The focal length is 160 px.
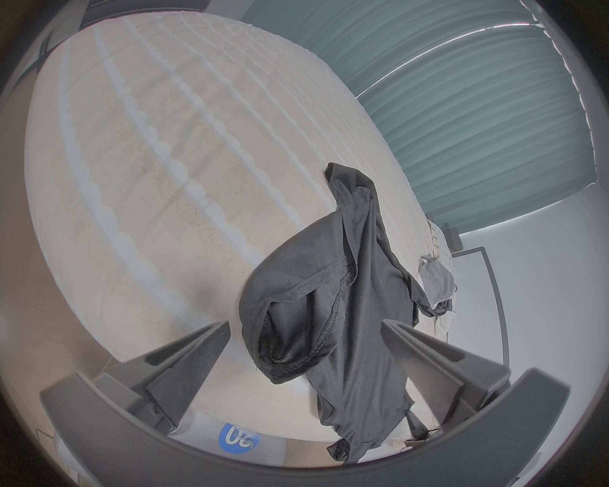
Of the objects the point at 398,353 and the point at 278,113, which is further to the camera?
the point at 278,113

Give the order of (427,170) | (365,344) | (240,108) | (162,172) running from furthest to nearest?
(427,170), (365,344), (240,108), (162,172)

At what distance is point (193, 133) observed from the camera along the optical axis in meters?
0.14

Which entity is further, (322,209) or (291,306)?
(322,209)

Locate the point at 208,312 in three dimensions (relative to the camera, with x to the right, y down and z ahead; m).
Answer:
(-0.076, 0.055, 0.114)

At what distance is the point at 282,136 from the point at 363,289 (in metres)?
0.27

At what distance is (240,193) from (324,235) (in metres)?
0.12

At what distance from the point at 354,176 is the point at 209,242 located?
0.841 ft

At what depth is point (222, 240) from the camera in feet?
0.45

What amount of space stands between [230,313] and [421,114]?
68.00 inches

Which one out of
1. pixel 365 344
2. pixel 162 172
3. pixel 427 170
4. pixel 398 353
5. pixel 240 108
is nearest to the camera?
pixel 398 353

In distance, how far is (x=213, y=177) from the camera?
0.14m

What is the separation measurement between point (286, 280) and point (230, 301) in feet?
0.19

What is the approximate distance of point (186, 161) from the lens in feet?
0.42

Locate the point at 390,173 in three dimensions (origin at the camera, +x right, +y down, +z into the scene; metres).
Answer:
(0.398, -0.320, 0.669)

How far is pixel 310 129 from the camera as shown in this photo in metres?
0.29

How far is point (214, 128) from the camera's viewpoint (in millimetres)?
156

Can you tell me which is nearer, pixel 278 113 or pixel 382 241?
pixel 278 113

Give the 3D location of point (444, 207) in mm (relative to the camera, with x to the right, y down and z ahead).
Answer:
(1435, -367, 1347)

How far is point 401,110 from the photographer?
39.81 inches

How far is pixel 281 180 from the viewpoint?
205 mm

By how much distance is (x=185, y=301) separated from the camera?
0.10m

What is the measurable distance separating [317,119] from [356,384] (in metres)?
0.52
